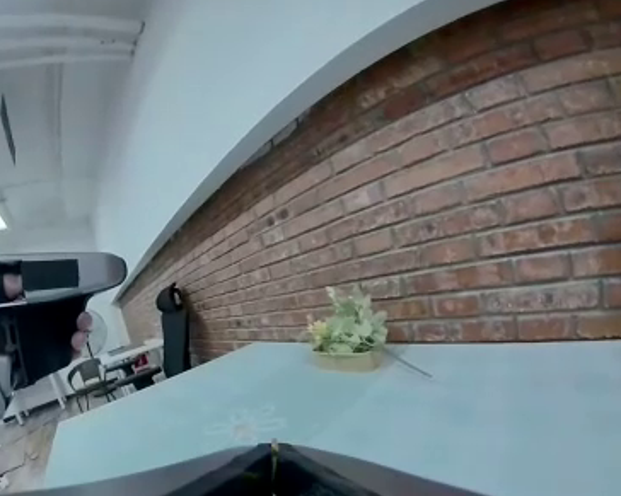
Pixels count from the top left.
Q1. Say which is nearer to the lens: point (446, 409) or point (452, 184).
A1. Point (446, 409).

Q2. Say which is nearer to the lens: point (140, 266) or point (168, 220).
A2. Point (168, 220).

Q3. Say which is nearer to the lens: point (139, 421) or point (140, 297).
A3. Point (139, 421).

Q4. Between point (446, 409) and point (70, 130), how far is it, in millimetres? No need to be exact.
A4. 3557mm.

Q5. Along the viewing direction, how far away is point (70, 130), in millimetres? No need to be exact.
A5. 2051mm.

Q6. Compute the norm of the vector from point (140, 297) to point (139, 421). Measure in millimetres. No need to be exact.
A6. 2431mm.

Q7. What's the spatial distance between point (452, 184) and point (140, 266), in millimetres? No need to be exact.
A7. 2207mm.

